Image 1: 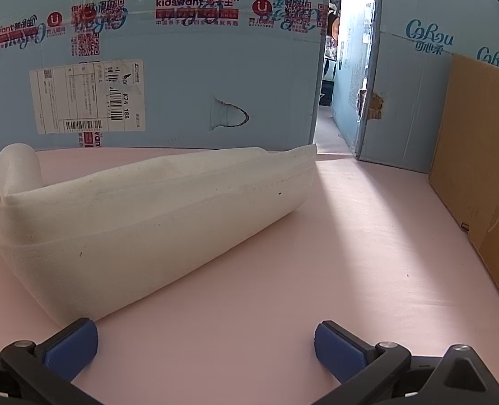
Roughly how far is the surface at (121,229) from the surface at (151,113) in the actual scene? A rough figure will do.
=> That's roughly 22 cm.
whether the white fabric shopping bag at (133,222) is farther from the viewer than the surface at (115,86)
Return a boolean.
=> False
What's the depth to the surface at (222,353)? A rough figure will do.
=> It's roughly 14 cm from the lens.
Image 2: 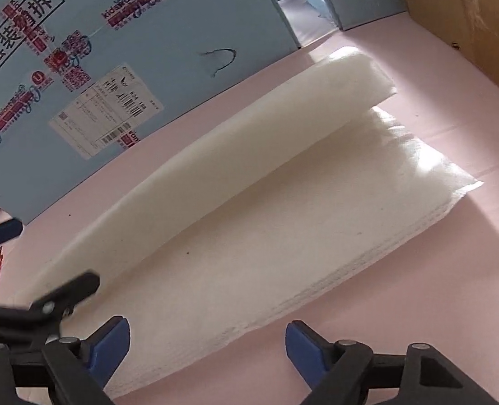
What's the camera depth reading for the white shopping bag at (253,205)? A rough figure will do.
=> Looks like 20 cm.
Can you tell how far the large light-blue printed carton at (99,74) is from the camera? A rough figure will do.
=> Close to 33 cm.
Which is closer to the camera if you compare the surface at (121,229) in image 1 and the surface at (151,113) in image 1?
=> I'd say the surface at (121,229) in image 1.
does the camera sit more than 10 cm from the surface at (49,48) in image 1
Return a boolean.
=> True
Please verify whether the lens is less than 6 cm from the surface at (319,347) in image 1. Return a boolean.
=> False
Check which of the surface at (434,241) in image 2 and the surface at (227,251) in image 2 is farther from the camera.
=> My answer is the surface at (227,251) in image 2.
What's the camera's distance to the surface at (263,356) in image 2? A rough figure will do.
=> About 16 cm.
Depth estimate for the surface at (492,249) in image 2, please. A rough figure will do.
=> About 14 cm.
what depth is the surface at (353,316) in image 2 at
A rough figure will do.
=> The surface at (353,316) in image 2 sits about 15 cm away.
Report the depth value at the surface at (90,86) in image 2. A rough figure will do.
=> 34 cm, roughly.
